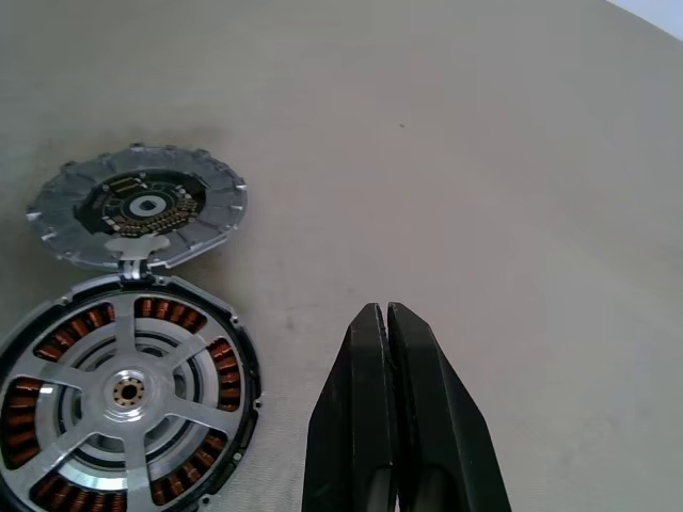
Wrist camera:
Question: From the camera's viewpoint, is pixel 92,141 closer in than pixel 86,339?
Answer: no

Question: So how far away from us is the central hub seen at 129,393 in this picture (centimetres)?
Answer: Roughly 15.0 centimetres from the viewpoint.

Question: how about pixel 59,301, is it farther than 30 centimetres from the camera
Answer: no

Question: Using depth, how far is pixel 46,138 from the central hub seen at 129,393 (centimetres)?
Answer: Around 15.0 centimetres, point to point.

Question: distance camera pixel 427,367
Give it in centimetres.
Answer: 7.4 centimetres, roughly.

Question: Compute the depth of pixel 632,425 in camera coordinates. Give it in centimetres.
Answer: Around 20.4 centimetres.

Question: Say how far pixel 203,185 is from pixel 59,301. Give it in centimetres.
Answer: Around 8.3 centimetres, point to point.

